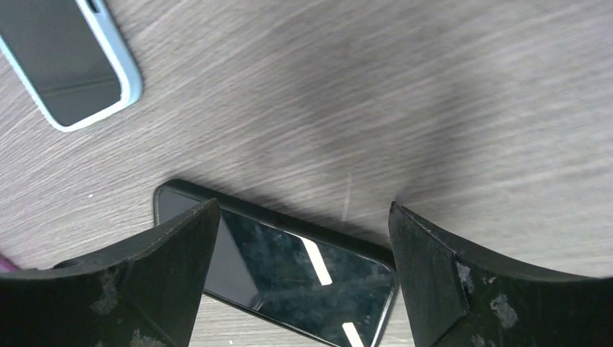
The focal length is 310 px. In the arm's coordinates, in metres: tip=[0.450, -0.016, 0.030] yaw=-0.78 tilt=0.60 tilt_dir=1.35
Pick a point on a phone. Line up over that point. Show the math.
Phone: at (298, 274)
Spot straight below the gripper: (314, 194)
Error right in the picture ≈ -0.006 m
Error up in the picture ≈ -0.047 m
Picture right, in the arm's axes = (cos(yaw), sin(yaw)) = (cos(-0.78), sin(-0.78)) = (0.711, -0.703)
Picture up, in the arm's axes = (-sin(yaw), cos(yaw)) = (0.703, 0.711)
Move = error right × picture right + error up × picture up = -0.006 × (0.711, -0.703) + (-0.047) × (0.703, 0.711) = (-0.037, -0.029) m
New position = tip + move = (0.450, -0.016) + (-0.037, -0.029) = (0.413, -0.045) m
Length of the move = √((-0.037)² + (-0.029)²) = 0.047 m
Lined up before the move (within 0.02 m)? 0.047 ≥ 0.02, so no
